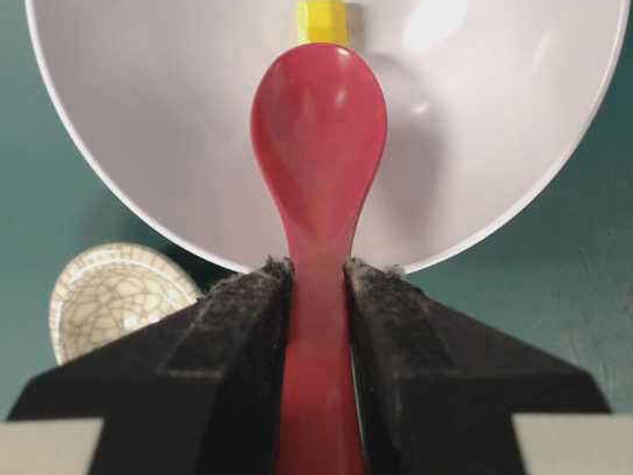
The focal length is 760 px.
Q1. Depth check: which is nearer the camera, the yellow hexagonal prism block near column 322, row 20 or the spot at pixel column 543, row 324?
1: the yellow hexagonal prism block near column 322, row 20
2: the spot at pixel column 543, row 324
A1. 1

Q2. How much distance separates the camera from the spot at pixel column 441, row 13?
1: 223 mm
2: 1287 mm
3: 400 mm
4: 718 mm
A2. 1

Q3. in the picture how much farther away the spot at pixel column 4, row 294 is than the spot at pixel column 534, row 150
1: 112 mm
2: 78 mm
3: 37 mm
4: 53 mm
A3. 1

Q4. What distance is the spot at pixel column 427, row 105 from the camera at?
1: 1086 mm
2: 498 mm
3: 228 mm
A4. 3

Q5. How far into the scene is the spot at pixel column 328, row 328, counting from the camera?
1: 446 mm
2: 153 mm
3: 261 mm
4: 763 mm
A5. 2

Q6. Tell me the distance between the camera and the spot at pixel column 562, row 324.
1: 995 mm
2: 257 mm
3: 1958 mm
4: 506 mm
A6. 2

